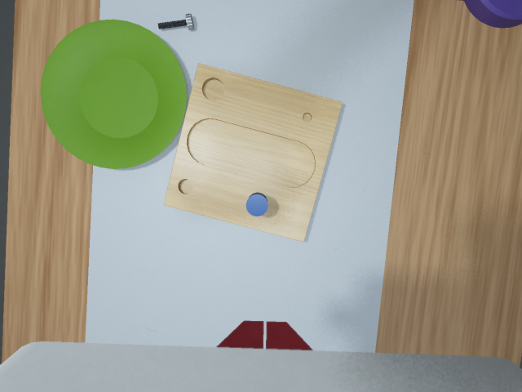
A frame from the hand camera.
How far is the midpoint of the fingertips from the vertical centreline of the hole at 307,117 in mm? 116
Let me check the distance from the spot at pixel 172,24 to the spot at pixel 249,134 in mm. 133
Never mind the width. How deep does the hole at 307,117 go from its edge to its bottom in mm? 5
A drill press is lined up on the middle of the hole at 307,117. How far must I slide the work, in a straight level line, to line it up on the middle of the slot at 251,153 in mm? 66
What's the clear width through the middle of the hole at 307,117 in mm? 9
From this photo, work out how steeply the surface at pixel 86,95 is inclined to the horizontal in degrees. 0
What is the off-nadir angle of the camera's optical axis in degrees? 4
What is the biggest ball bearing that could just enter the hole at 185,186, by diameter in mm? 16
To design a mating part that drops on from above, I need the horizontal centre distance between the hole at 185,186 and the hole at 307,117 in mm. 141
